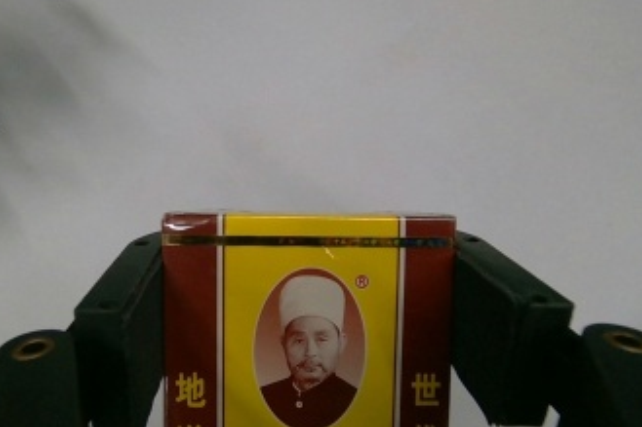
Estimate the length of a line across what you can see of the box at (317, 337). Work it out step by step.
Real size ~ 5.0 cm
Endpoints: (164, 337), (449, 337)
Apparent size = 449 - 164 = 285 px
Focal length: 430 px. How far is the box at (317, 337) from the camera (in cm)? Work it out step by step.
Depth = focal length * real size / apparent size = 430 * 5.0 / 285 = 7.5 cm
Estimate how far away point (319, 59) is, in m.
0.270
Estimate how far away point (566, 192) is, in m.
0.227
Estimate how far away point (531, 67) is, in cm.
26.6
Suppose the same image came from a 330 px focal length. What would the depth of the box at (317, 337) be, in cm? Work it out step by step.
Depth = focal length * real size / apparent size = 330 * 5.0 / 285 = 5.8 cm
